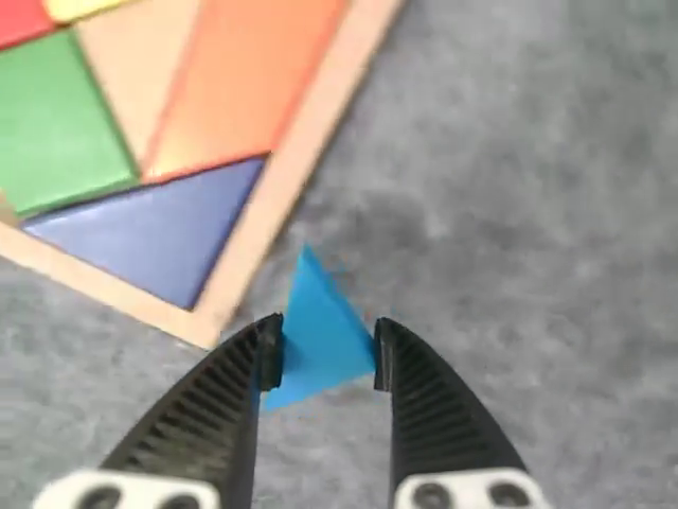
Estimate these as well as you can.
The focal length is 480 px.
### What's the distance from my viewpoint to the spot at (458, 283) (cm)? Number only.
13.7

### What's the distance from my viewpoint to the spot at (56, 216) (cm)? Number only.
12.2

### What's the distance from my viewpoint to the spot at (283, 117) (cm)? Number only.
11.1

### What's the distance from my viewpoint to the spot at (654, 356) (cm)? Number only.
14.3

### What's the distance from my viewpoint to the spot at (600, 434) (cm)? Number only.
15.4

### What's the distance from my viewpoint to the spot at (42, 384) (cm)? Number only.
15.2

